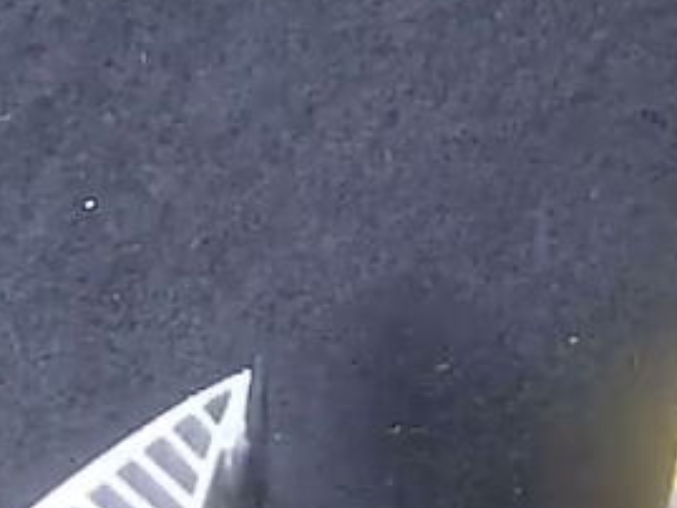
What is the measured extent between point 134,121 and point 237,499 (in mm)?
56

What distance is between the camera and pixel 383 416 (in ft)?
0.499

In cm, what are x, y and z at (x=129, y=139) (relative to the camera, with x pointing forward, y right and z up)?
(15.1, -2.7, 1.5)

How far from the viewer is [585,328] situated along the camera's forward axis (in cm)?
15.1

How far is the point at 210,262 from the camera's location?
0.497 ft

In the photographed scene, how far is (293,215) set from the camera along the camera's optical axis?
0.496ft

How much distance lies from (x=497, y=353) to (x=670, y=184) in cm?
3.2

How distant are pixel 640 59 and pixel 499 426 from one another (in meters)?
0.052

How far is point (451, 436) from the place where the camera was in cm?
15.2

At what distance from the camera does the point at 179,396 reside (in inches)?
5.99

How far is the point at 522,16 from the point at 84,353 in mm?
73

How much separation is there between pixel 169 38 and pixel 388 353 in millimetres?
50

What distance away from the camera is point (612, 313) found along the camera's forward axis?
0.495 ft

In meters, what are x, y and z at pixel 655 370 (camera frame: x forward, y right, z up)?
(0.151, 0.042, -0.016)

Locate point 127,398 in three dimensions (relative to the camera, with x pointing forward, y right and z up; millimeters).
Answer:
(152, -28, -19)

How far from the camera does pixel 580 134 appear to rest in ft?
0.493

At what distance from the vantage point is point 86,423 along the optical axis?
0.501 feet

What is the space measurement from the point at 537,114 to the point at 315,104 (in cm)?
2.9
